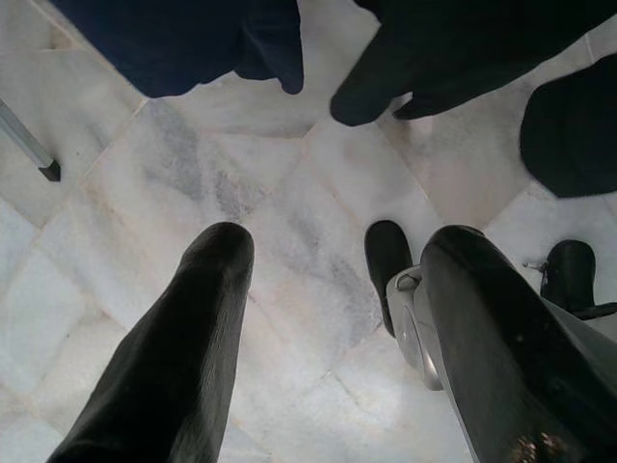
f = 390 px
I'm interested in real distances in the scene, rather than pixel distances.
* **measured distance the point at x=511, y=118 to the point at x=147, y=209:** 617 mm
* **range the point at x=94, y=256 to the point at x=175, y=229:** 162 mm
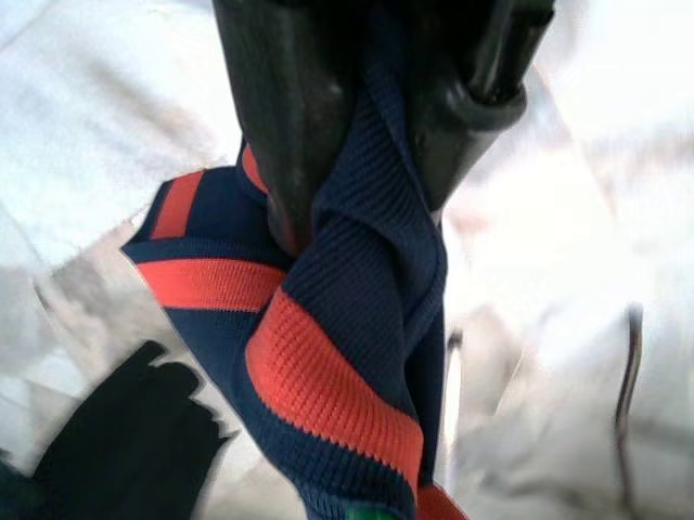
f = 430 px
* **measured distance the point at x=583, y=340 to the point at x=628, y=155:** 423 mm
* **range the point at x=20, y=150 to the point at x=104, y=151:** 162 mm
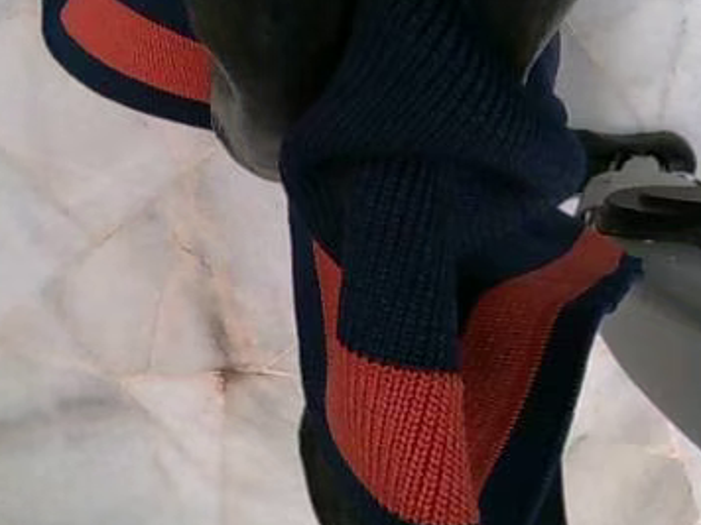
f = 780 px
* **measured distance the point at x=105, y=343 to the point at x=666, y=494:** 674 mm
* **range the point at x=123, y=144 to the point at x=71, y=396:** 330 mm
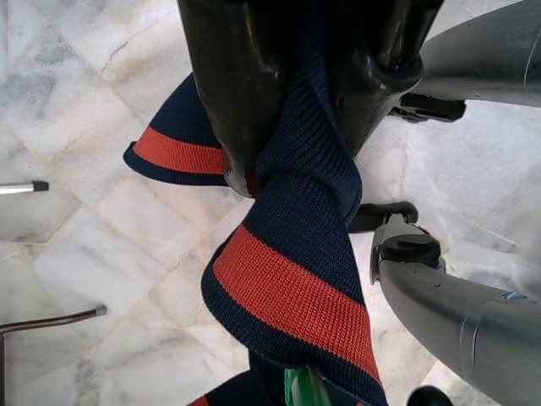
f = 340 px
* **measured distance the point at x=445, y=134 to the point at x=80, y=256:** 954 mm
* **range the point at x=51, y=386 to the point at x=414, y=216:** 1143 mm
